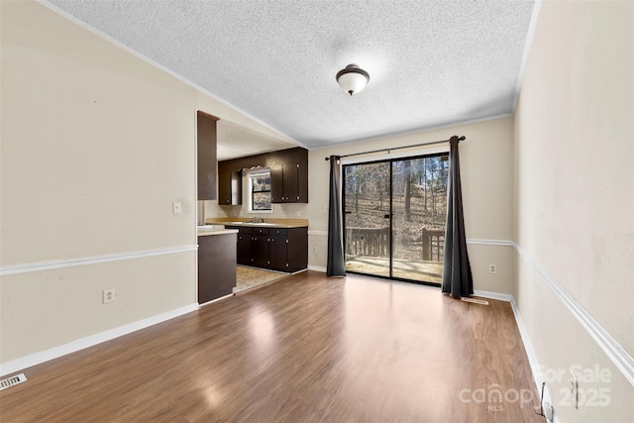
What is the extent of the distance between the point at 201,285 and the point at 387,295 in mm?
2395

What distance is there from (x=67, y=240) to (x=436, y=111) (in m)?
4.02

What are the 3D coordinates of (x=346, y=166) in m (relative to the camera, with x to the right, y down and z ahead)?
(0.55, -0.83, 4.71)

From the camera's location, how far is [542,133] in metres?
1.65

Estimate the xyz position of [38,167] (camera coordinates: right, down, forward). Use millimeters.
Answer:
(-2073, -324, 1874)

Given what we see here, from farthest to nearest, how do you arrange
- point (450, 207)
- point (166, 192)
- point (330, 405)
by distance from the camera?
point (450, 207) > point (166, 192) > point (330, 405)

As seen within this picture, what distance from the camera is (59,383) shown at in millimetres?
1659

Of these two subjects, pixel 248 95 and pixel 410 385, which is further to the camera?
pixel 248 95

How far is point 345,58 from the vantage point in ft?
7.37

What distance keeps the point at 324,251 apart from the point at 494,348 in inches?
121

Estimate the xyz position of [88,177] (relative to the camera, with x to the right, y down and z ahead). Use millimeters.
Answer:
(-1918, -283, 2117)

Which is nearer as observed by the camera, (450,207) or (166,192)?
(166,192)

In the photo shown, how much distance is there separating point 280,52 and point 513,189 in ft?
10.3

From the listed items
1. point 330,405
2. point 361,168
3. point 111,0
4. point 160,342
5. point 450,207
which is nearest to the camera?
point 330,405

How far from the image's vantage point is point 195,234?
2.97 meters

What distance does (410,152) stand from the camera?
3936 millimetres

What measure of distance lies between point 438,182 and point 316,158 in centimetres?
224

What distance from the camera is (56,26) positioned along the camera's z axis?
1.96 metres

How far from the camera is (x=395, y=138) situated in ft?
13.5

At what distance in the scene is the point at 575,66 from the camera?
1.07m

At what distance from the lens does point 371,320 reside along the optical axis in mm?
2637

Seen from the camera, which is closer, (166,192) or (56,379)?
(56,379)

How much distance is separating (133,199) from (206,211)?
3900mm
